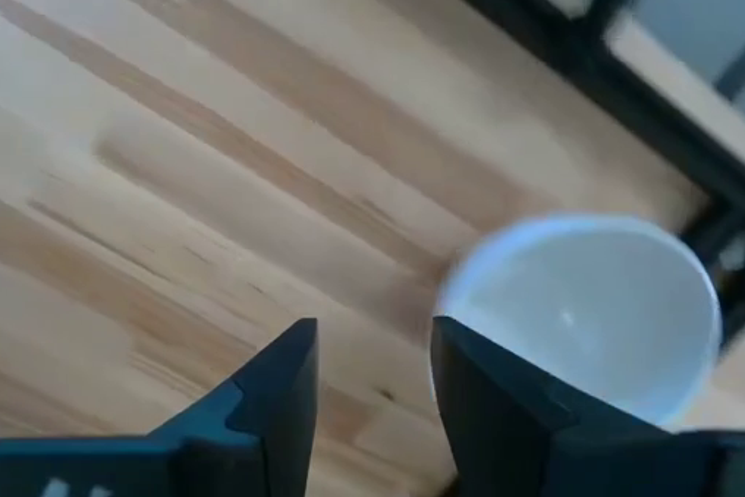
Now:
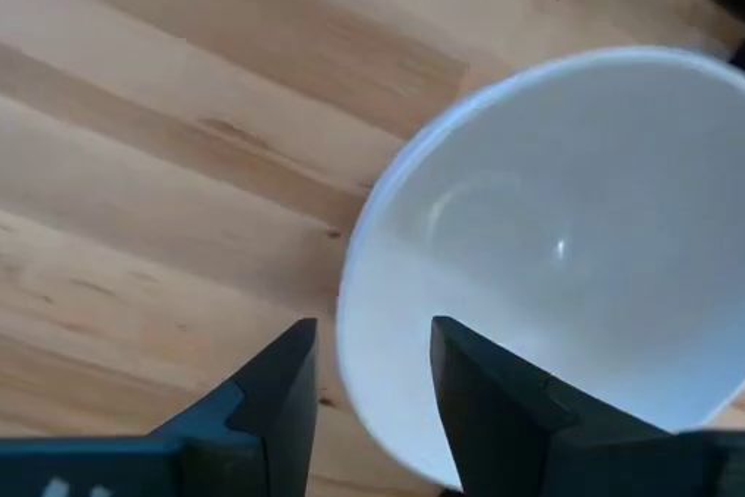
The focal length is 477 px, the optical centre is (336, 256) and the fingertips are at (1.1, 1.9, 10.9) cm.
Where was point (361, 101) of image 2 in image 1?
[456, 204]
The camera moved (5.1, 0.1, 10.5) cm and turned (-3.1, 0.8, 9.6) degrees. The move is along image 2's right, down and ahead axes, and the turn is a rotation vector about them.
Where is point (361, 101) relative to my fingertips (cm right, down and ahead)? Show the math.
Match in image 1: (456, 204)
Lens distortion: small
Corrected for the turn = (456, 204) rotated by (3.1, -0.8, -9.6) degrees = (437, 159)
Parallax in x = 437 - 361 = 76 px
Pixels from centre = 437 - 336 = 101 px
Depth = (focal length × move right - pixels from centre × move ahead) / parallax = (477 × 5.1 - 101 × 10.5) / 76 = (2432.7 - 1060.5) / 76 = 1372.2 / 76 = 18.1 cm
Right of the camera = (x - centre x) × depth / focal length = (361 - 336) × 18.1 / 477 = 0.9 cm
Down from the camera = (y - centre y) × depth / focal length = (101 - 256) × 18.1 / 477 = -5.9 cm
Offset = (right, down, depth) - fingertips = (0.9, -5.9, 18.1) - (1.1, 1.9, 10.9) = (-0.2, -7.8, 7.2) cm
If I closed now, would that point be between the fingertips? no
